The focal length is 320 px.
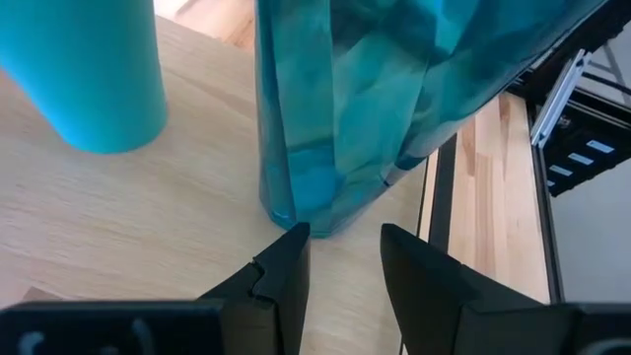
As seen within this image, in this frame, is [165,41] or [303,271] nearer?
[303,271]

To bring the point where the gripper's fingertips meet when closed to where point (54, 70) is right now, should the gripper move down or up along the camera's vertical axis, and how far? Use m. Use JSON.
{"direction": "up", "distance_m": 0.063}

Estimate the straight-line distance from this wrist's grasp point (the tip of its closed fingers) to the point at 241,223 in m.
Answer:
0.10

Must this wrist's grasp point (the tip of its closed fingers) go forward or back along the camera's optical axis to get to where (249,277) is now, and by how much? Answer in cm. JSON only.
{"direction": "back", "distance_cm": 4.2}

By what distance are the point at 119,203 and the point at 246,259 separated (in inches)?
3.02

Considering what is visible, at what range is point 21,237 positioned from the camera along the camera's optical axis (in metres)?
0.15

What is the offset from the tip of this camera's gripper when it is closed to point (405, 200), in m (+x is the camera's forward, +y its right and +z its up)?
(0.114, 0.051, 0.005)

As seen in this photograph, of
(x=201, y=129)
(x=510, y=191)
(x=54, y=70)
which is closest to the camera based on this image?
(x=54, y=70)

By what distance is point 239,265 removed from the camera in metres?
0.17

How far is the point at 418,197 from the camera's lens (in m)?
0.23

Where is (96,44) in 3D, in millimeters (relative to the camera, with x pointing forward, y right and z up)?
(123, -87, 53)

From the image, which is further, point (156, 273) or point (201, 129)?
point (201, 129)

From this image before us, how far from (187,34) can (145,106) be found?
115 mm

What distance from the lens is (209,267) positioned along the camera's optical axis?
0.555 ft

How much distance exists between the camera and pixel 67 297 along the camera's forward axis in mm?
147

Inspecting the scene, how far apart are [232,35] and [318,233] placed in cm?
41.9

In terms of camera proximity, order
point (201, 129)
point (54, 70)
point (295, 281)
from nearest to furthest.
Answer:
1. point (295, 281)
2. point (54, 70)
3. point (201, 129)

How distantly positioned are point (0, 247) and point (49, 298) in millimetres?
36

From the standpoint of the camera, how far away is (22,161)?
0.17 meters

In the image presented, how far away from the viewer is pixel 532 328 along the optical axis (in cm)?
4.2

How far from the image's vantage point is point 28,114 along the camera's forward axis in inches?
7.35

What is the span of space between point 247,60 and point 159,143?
0.334 ft

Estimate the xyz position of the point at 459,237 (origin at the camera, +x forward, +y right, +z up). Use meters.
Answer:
(0.401, 0.179, -0.071)

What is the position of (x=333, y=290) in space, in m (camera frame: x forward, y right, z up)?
(0.179, 0.009, -0.062)

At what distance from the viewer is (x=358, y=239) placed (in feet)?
0.65

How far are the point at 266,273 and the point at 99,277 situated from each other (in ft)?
0.43
